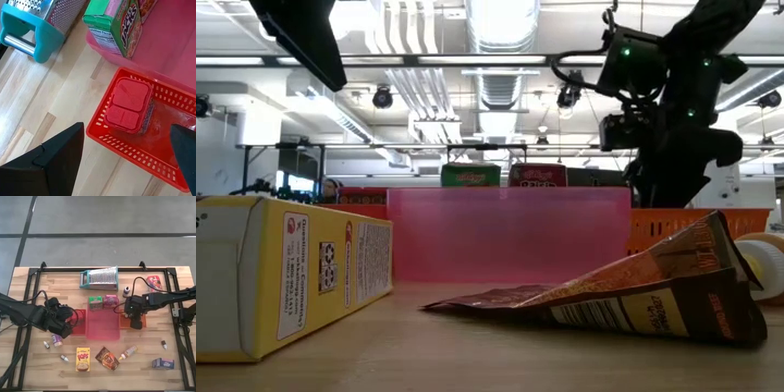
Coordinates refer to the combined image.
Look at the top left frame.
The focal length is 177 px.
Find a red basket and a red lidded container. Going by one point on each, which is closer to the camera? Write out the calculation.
Red basket: pixel (115, 143), depth ≈ 25.8 cm
Red lidded container: pixel (126, 103), depth ≈ 21.6 cm
Comparison: 21.6 < 25.8
Closer: red lidded container
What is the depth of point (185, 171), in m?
0.089
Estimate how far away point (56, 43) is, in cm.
34.0
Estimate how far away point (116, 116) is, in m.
0.217
